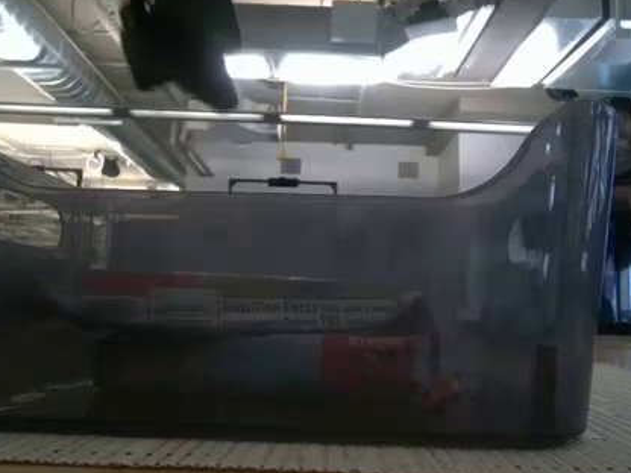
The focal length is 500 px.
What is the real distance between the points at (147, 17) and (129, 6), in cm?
1.3
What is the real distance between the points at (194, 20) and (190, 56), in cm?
5.5
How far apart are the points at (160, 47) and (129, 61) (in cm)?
4.7
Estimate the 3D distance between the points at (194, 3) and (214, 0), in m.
0.008
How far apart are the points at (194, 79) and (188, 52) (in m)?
0.02
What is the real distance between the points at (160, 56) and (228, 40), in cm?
6.5
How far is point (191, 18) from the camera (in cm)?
20.0
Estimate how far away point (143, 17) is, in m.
0.26
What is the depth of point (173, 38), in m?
0.26
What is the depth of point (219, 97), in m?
0.24
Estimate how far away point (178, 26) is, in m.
0.26
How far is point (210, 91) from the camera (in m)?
0.24
